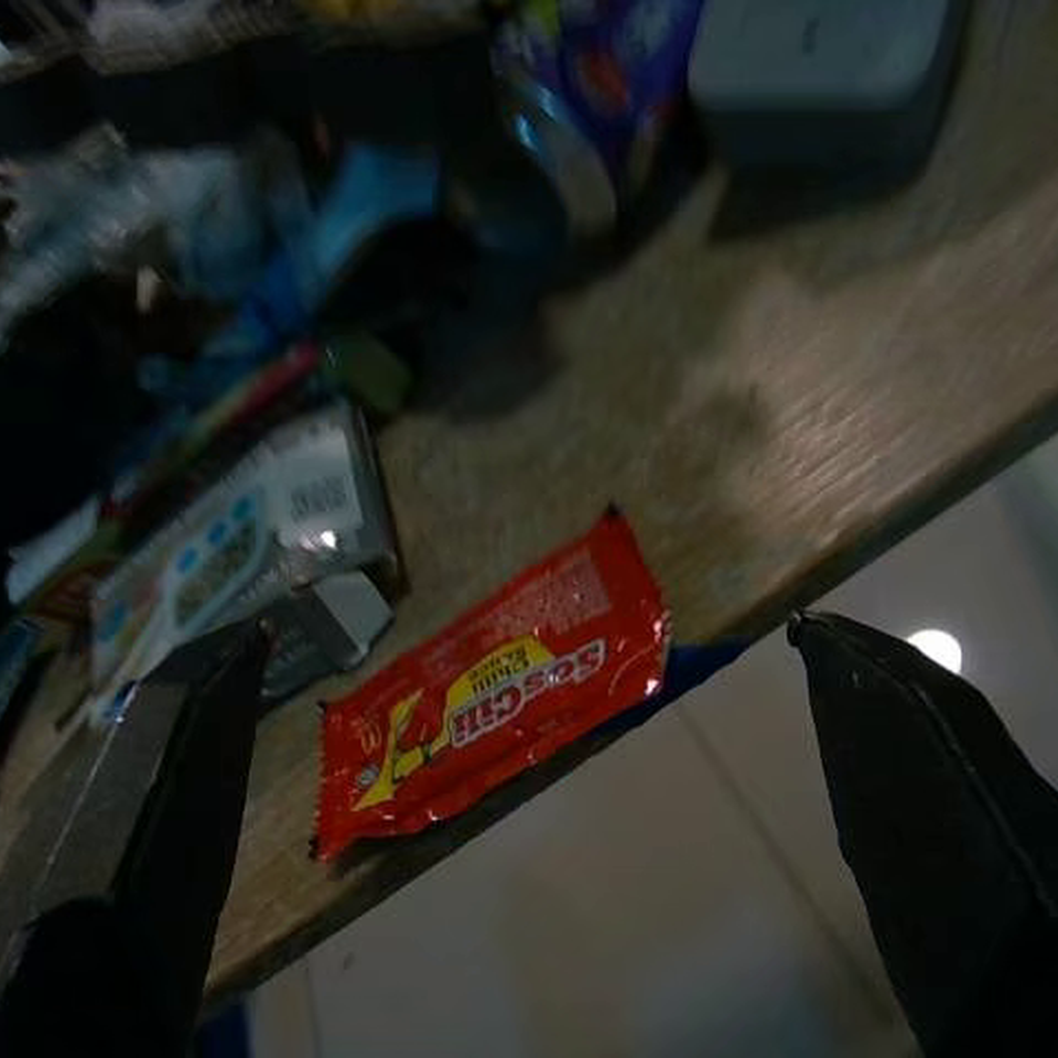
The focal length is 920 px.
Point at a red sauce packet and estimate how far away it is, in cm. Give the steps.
Position in the image: (563, 649)
Endpoints: (319, 814), (655, 586)
Size in the image = √((655 - 319)² + (814 - 586)²) = 406 px
True size ≈ 7.7 cm
Distance from the camera = focal length × true size / size in the image = 920 × 7.7 / 406 = 17.4 cm
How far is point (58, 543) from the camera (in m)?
0.278
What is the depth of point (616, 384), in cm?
20.4
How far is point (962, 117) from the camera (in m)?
0.188
